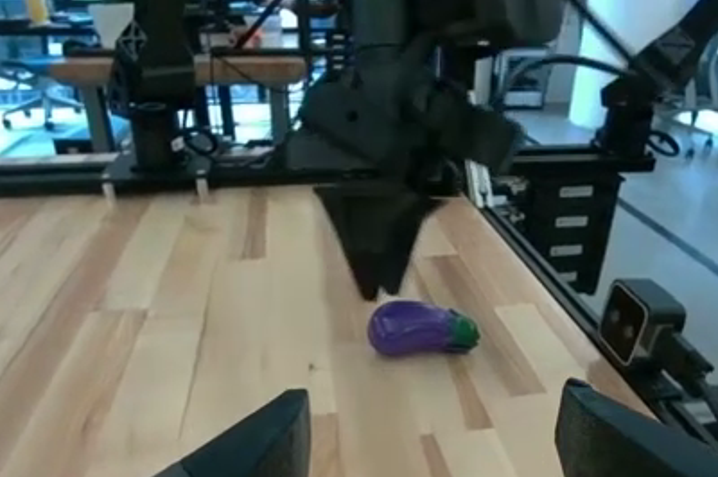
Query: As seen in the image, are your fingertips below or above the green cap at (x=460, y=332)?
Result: Below.
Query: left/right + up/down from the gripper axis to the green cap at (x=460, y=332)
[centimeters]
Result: 4.7 to the right, then 9.5 down
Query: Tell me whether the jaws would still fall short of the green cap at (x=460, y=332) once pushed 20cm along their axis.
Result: Yes.
